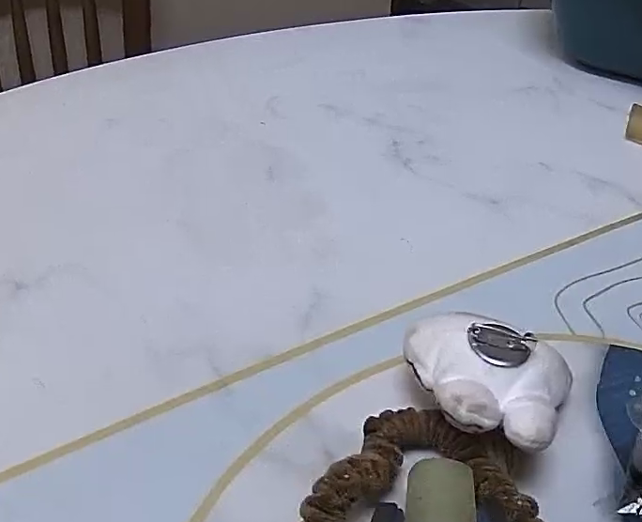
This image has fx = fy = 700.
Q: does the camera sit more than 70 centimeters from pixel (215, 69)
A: no
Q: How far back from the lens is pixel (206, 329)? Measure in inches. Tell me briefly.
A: Pixel (206, 329) is at a depth of 9.8 inches.
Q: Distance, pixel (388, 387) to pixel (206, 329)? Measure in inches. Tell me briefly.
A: Straight-line distance, pixel (388, 387) to pixel (206, 329): 2.7 inches.
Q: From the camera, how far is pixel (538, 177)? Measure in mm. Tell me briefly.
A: The distance between the lens and pixel (538, 177) is 335 millimeters.
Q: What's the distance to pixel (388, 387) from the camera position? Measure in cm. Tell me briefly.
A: Pixel (388, 387) appears at a camera distance of 22.5 centimeters.
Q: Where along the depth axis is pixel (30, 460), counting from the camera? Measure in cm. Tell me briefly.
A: The distance from the camera to pixel (30, 460) is 20.0 centimeters.
